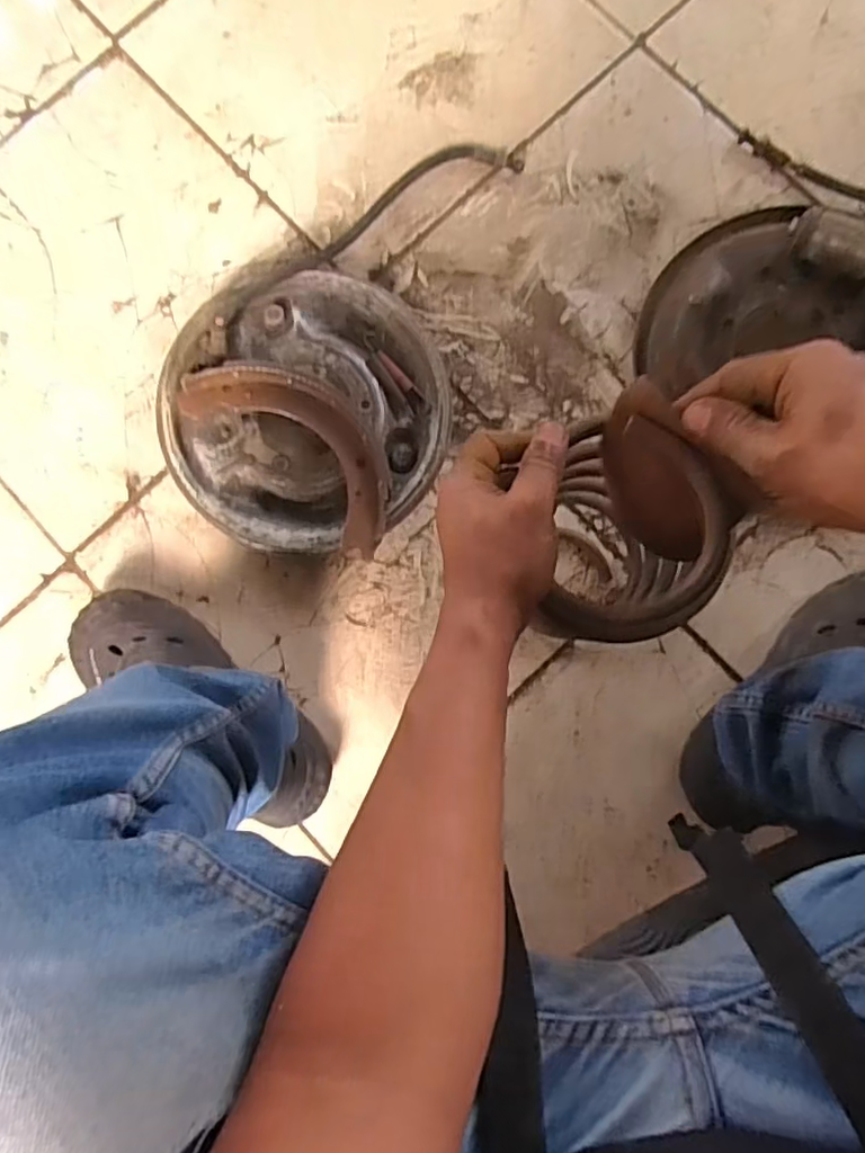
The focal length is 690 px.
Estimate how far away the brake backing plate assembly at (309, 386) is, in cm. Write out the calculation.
Edge pixels: (157, 412), (452, 412)
Physical size ≈ 28.6 cm
Size in pixels = 452 − 157 = 295 px
Depth = focal length × physical size ÷ size in pixels = 690 × 28.6 ÷ 295 = 66.9 cm
